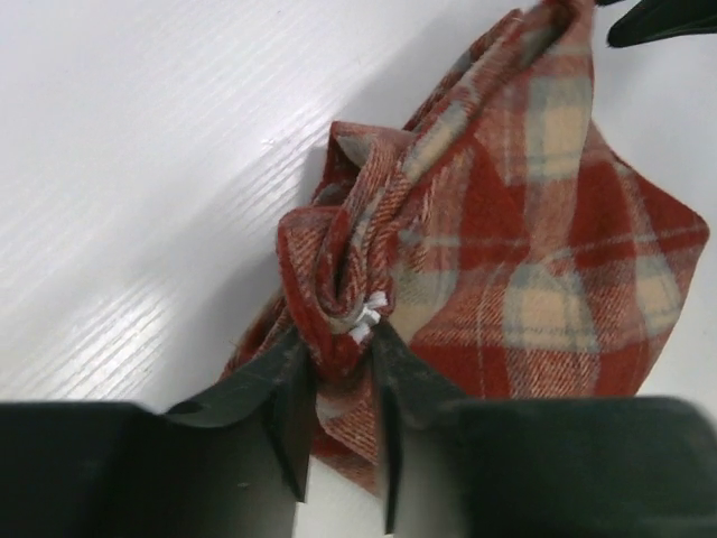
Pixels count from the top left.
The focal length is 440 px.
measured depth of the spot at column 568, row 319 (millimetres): 198
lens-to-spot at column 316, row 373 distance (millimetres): 129
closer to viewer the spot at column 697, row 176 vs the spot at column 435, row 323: spot at column 435, row 323
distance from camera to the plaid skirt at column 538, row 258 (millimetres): 199
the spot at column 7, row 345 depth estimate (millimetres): 173
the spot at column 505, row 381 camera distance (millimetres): 183
